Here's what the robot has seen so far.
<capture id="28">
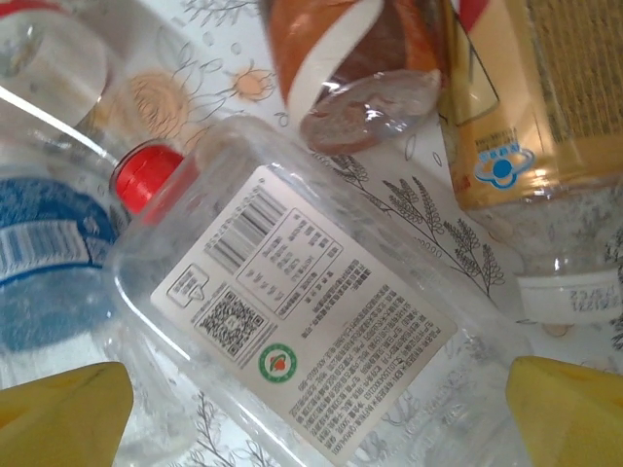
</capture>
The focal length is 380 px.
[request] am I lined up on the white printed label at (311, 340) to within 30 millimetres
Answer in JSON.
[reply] {"value": true}
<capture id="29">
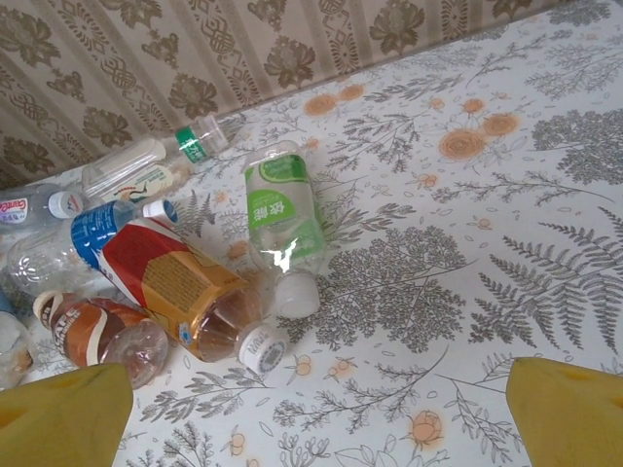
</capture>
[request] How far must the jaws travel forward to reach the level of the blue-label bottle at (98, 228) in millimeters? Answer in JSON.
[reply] {"value_mm": 252}
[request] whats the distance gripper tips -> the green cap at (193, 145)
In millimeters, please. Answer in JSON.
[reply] {"value_mm": 378}
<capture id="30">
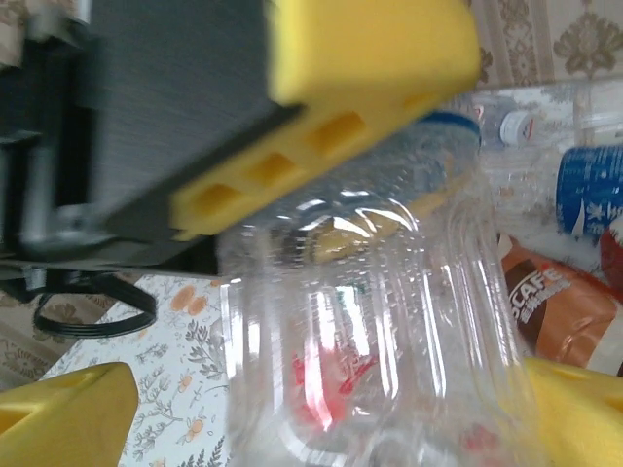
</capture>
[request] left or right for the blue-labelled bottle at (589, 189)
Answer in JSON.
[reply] {"value": "right"}
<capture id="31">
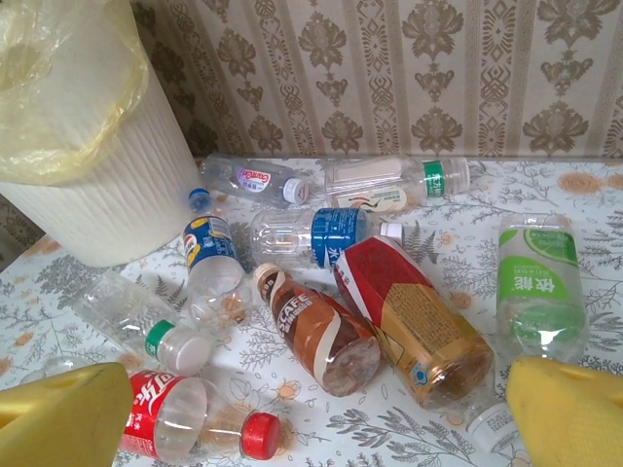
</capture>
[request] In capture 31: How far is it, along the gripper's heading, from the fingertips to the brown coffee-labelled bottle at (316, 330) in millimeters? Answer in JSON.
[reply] {"value_mm": 165}
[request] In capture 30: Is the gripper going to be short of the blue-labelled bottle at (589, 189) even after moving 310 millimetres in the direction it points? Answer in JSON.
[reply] {"value": false}
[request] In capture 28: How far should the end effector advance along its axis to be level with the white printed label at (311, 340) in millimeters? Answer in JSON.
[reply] {"value_mm": 29}
